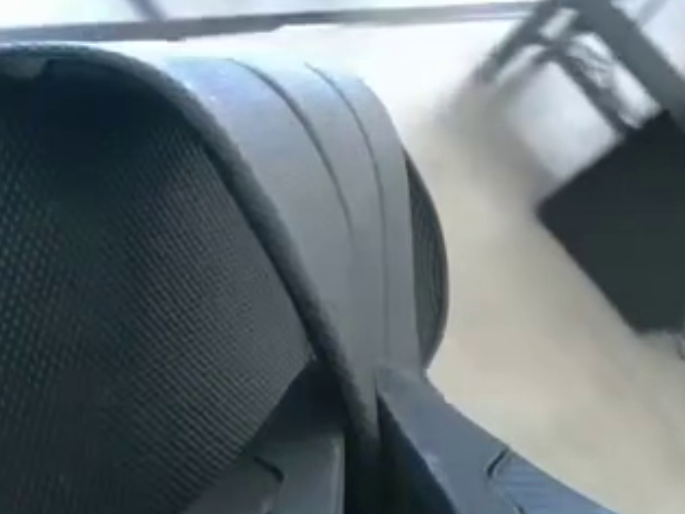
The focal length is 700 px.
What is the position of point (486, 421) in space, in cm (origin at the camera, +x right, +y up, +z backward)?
(44.0, -50.8, -218.8)

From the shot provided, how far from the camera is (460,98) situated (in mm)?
3188

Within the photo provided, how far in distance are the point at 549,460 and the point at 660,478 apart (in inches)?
22.39

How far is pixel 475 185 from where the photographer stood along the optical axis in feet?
9.416

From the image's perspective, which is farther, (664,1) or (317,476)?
(664,1)

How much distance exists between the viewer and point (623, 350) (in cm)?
285.1

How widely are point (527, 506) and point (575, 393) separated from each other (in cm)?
263.0

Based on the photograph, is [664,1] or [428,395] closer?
[428,395]

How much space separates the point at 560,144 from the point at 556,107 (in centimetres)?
30.9

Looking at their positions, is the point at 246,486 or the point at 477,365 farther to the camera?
the point at 477,365

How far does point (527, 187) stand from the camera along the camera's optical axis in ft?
10.161

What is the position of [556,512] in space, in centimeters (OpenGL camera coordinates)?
(1.9, -2.3, -6.4)

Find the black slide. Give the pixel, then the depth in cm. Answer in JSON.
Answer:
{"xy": [350, 350], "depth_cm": 9.1}

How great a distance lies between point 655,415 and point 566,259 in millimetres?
693

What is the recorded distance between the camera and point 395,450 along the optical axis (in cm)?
8.5

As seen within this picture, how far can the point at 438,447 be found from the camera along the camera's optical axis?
0.250 feet

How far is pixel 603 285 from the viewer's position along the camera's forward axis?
2929mm

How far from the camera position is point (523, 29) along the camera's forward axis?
324.9cm
